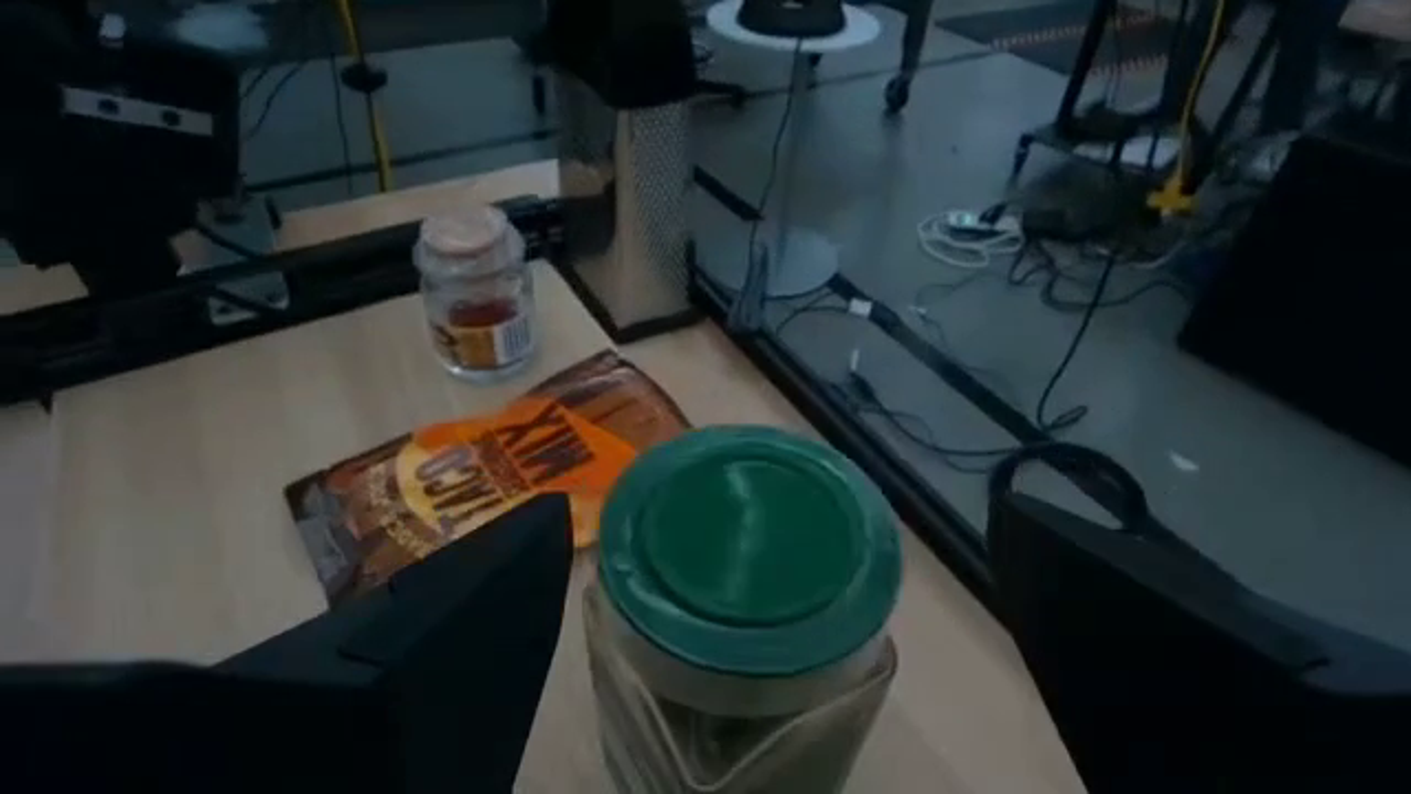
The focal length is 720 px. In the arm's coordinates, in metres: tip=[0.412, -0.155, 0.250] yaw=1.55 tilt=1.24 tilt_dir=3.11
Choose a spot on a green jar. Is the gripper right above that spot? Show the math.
Green jar: pixel (746, 550)
Where the gripper would land: (782, 521)
Error right in the picture ~ -0.007 m
Error up in the picture ~ -0.009 m
Picture right, in the arm's axes = (cos(yaw), sin(yaw)) = (cos(1.55), sin(1.55)) = (0.021, 1.000)
Picture up, in the arm's axes = (-sin(yaw), cos(yaw)) = (-1.000, 0.021)
Move = error right * picture right + error up * picture up = -0.007 * (0.021, 1.000) + (-0.009) * (-1.000, 0.021) = (0.009, -0.007) m
New position = tip + move = (0.412, -0.155) + (0.009, -0.007) = (0.421, -0.162) m
Length of the move = sqrt(0.009**2 + (-0.007)**2) = 0.011 m
Lined up (within 0.02 m)? 0.011 < 0.02, so yes
